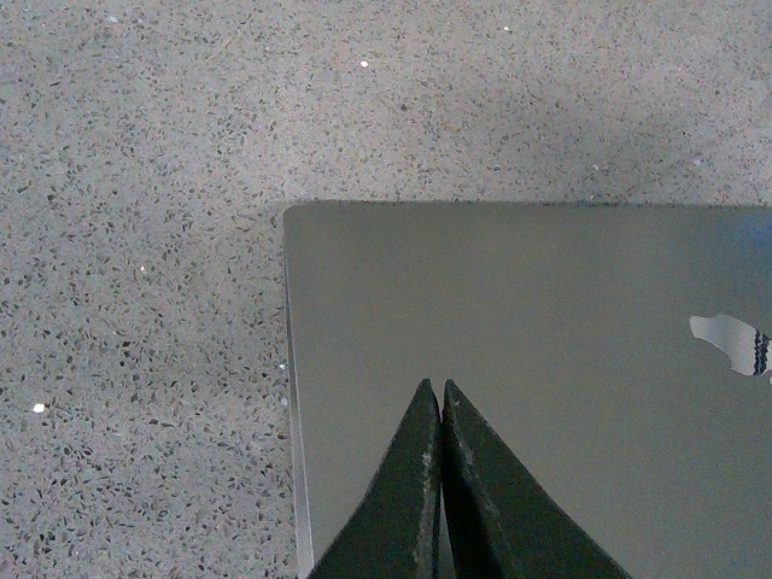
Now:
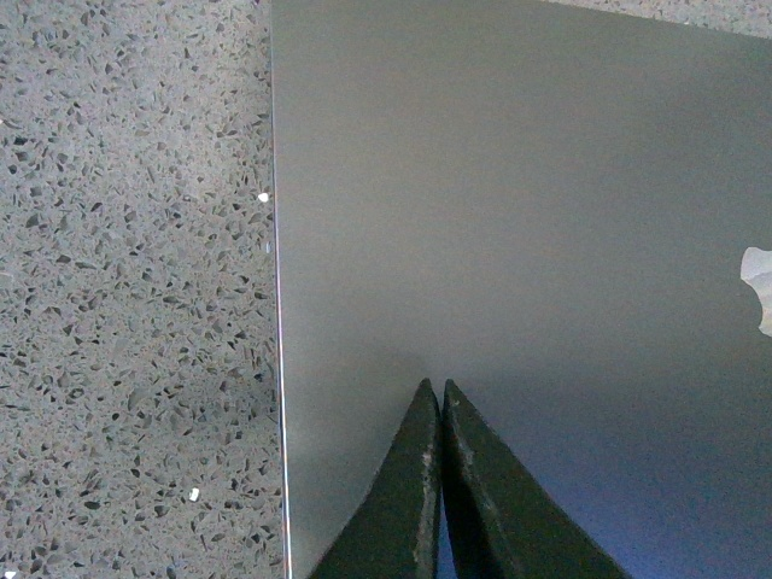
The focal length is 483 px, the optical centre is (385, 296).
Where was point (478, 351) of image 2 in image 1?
hidden
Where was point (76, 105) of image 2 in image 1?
[160, 316]
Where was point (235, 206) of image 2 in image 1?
[264, 378]
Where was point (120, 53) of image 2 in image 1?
[186, 277]
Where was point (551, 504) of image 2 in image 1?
on the gripper
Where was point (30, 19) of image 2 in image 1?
[132, 262]
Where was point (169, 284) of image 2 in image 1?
[222, 435]
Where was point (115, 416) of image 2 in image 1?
[189, 529]
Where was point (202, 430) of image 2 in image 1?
[245, 536]
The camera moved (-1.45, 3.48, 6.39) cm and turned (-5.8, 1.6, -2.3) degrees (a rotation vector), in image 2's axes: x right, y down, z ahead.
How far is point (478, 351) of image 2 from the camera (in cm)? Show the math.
Match in image 1: hidden, so can't triangulate
Depth ≈ 10.8 cm
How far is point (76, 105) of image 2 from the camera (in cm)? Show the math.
Match in image 1: (160, 316)
Lens distortion: small
Corrected for the turn = (160, 316) rotated by (5.8, -1.6, 2.3) degrees = (143, 258)
Parallax in y = 258 - 105 = 153 px
Pixels from centre = 258 - 296 = -38 px
Depth = (focal length * move down - pixels from centre * move ahead) / parallax = (483 * 3.48 - (-38) * 6.39) / 153 = (1680.84 - (-242.82)) / 153 = 1923.66 / 153 = 12.6 cm
